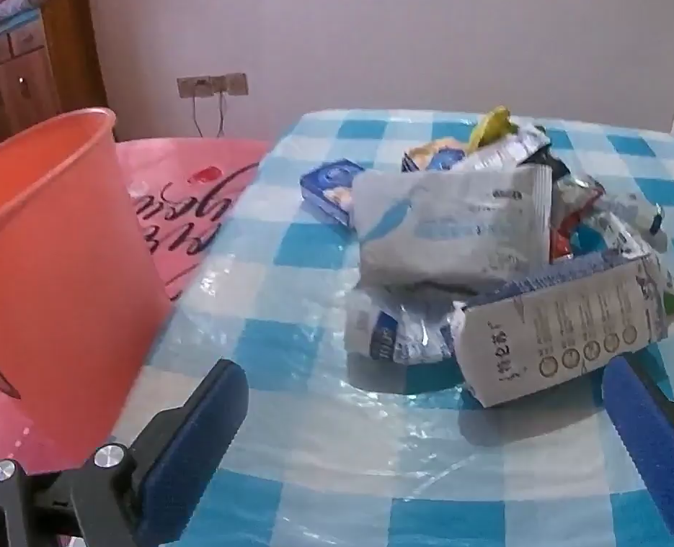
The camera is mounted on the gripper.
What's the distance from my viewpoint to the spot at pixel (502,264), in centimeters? roughly 25.3 cm
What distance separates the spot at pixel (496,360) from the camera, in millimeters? roughly 214 mm
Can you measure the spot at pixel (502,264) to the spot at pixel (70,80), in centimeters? roughly 206.2 cm
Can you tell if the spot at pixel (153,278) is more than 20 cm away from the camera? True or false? true
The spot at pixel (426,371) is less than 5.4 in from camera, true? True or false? false
